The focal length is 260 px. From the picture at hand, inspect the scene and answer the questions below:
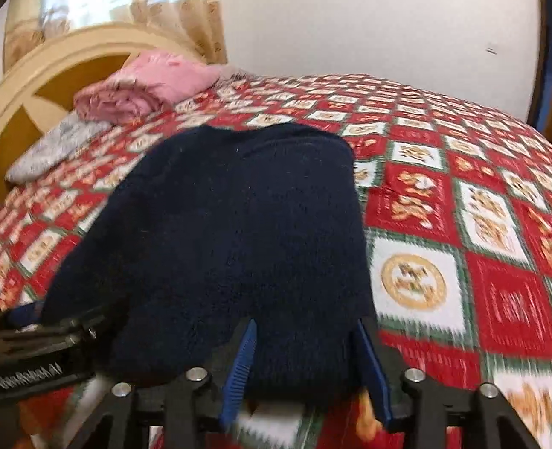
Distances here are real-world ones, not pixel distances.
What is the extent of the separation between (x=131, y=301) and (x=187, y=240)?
52mm

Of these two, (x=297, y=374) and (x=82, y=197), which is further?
(x=82, y=197)

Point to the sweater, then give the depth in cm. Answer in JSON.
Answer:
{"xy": [236, 226], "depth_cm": 16.2}

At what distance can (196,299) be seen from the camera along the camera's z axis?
12.8 cm

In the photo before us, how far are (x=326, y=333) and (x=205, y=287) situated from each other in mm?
66

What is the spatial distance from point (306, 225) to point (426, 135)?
15.34 inches

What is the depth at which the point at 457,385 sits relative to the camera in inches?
4.03

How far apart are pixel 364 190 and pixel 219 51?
1.871 m

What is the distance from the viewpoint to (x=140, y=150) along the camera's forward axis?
49.8 centimetres

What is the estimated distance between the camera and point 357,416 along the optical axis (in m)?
0.103

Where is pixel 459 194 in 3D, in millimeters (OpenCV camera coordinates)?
(214, -42, 255)

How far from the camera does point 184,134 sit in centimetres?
26.1

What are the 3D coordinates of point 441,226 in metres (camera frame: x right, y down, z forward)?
(0.155, -0.002, 0.213)

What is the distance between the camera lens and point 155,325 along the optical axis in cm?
12.1

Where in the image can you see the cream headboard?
(23, 90)

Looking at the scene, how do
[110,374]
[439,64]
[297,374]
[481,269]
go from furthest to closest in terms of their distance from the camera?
[439,64], [481,269], [110,374], [297,374]

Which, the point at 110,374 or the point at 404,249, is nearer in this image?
the point at 110,374

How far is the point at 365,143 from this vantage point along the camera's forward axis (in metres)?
0.380

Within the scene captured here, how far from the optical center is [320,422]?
0.341 ft
